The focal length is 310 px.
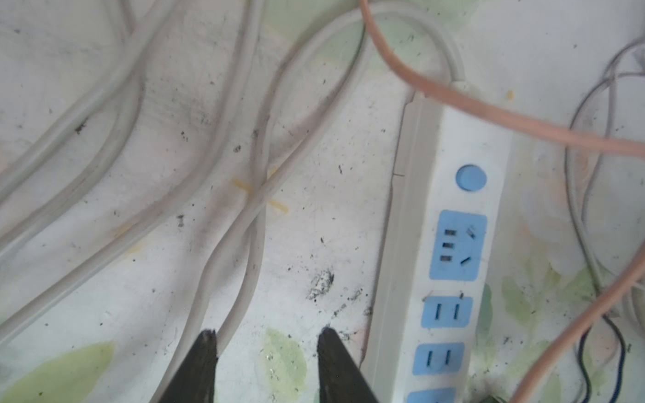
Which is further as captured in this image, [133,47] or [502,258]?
[502,258]

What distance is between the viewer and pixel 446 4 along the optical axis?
0.19 meters

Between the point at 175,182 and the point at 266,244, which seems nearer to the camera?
the point at 175,182

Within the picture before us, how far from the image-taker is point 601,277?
0.970 ft

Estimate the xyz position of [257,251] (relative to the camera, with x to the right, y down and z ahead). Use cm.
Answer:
(-3.2, 2.2, 14.6)

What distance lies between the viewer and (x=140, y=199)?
0.13 m

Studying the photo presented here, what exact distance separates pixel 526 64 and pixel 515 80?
0.044ft

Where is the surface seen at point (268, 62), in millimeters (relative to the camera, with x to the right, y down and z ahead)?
(-27, -63, 144)

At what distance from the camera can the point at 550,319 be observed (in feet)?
0.92

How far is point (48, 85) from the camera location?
0.339ft

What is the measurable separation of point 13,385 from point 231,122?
0.14 metres

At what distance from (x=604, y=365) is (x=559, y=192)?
16.3 centimetres

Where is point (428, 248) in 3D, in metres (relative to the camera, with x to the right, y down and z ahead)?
(0.051, 0.021, 0.171)

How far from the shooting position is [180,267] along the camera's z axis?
0.462 ft

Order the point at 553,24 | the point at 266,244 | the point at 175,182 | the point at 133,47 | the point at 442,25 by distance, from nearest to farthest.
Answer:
1. the point at 133,47
2. the point at 175,182
3. the point at 266,244
4. the point at 442,25
5. the point at 553,24

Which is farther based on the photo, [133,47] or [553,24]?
[553,24]

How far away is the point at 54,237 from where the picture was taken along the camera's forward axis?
11.4 cm

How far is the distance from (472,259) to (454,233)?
20 millimetres

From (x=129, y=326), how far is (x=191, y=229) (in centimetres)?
5.0

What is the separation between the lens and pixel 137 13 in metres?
0.11

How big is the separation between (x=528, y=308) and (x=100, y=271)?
28.5 cm

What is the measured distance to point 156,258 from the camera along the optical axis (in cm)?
13.5

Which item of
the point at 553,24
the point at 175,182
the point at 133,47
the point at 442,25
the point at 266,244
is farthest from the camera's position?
the point at 553,24
